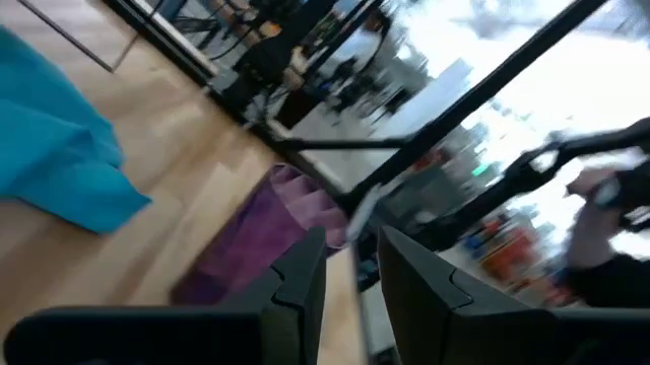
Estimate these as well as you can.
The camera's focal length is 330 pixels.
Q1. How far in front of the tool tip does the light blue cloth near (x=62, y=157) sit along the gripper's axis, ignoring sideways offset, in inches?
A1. 6.4 inches from the fingertips.

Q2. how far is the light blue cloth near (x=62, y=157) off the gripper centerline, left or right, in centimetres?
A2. 23.0 centimetres left, approximately.

